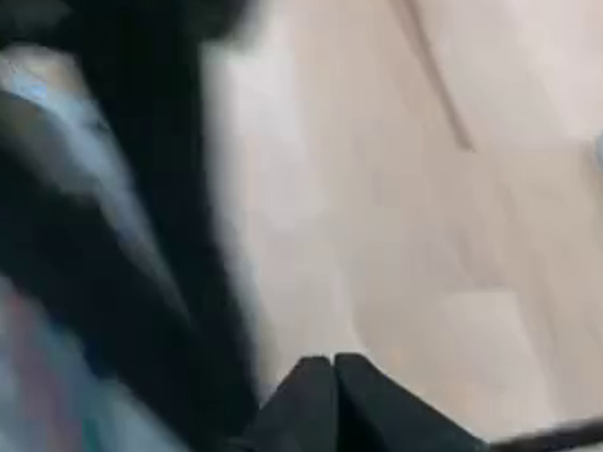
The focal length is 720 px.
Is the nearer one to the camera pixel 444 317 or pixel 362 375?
pixel 362 375

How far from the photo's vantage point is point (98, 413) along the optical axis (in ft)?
0.52

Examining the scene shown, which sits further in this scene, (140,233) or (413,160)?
(413,160)

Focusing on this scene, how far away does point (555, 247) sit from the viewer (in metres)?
0.20

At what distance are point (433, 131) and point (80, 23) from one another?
13.4cm

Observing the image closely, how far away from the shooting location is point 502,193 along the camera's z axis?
0.21 m

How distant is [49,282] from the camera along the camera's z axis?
12.1 centimetres

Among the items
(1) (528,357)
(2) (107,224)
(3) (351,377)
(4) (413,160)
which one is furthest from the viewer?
(4) (413,160)

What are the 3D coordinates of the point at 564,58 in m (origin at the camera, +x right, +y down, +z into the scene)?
(0.088, -0.056, 0.248)

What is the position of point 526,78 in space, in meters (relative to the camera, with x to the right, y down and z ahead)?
(0.073, -0.048, 0.240)

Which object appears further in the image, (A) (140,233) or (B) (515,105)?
(B) (515,105)

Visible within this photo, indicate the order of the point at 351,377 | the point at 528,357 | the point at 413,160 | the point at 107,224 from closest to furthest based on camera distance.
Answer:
the point at 351,377
the point at 107,224
the point at 528,357
the point at 413,160

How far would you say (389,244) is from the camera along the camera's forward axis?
7.72 inches

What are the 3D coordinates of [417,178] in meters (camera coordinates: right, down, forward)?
(0.033, -0.014, 0.210)

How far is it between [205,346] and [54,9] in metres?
0.06

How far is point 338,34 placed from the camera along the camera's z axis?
238mm

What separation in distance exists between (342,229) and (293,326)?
0.03 meters

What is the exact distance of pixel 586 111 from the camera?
235 millimetres

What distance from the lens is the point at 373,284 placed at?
0.19 m

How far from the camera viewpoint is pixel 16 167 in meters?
0.11

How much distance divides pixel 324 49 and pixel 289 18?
0.02 m

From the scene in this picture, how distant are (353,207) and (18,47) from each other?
0.10m

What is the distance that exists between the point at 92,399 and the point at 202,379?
4.8cm
